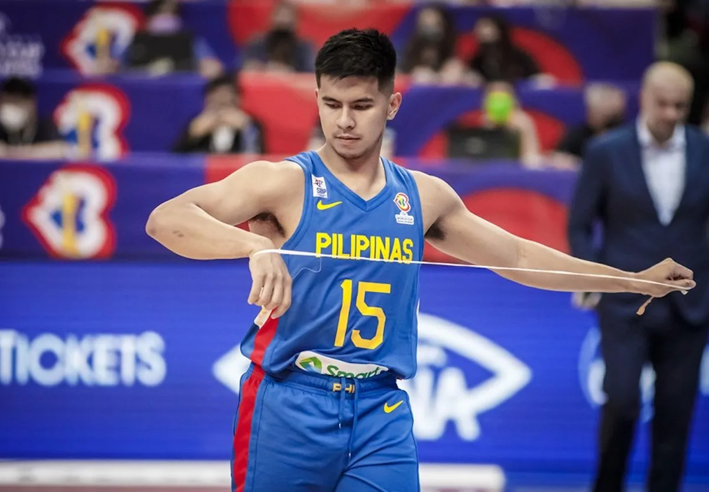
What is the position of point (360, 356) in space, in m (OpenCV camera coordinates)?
(0.02, 0.33, 6.49)

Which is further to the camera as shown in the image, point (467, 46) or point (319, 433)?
point (467, 46)

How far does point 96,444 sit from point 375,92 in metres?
7.28

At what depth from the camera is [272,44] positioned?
64.4 feet

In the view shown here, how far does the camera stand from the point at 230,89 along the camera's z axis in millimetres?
17109

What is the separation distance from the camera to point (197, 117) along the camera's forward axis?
1750 centimetres

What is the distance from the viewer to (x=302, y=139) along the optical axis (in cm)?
1800

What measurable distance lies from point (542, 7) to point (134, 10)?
396 centimetres

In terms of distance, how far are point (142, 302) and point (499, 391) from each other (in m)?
2.31

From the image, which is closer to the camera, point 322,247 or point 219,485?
point 322,247

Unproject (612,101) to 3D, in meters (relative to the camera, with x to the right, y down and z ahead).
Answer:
(2.12, -1.18, 17.53)

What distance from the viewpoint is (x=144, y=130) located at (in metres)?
18.4

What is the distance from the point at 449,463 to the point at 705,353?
1735 millimetres

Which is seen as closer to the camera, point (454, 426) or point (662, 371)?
point (662, 371)

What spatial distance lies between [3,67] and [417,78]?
4117 millimetres

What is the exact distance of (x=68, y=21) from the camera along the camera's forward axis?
2069 cm

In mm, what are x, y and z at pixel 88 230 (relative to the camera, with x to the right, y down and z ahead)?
(-1742, -99, 14055)

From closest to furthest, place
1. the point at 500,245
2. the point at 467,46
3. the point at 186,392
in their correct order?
the point at 500,245
the point at 186,392
the point at 467,46

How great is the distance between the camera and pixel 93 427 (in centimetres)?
1331

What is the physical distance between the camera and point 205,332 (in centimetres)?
1344

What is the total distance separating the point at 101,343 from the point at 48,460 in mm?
803

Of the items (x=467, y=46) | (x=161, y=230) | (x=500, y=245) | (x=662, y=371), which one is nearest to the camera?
(x=161, y=230)

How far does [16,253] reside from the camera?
1398 centimetres
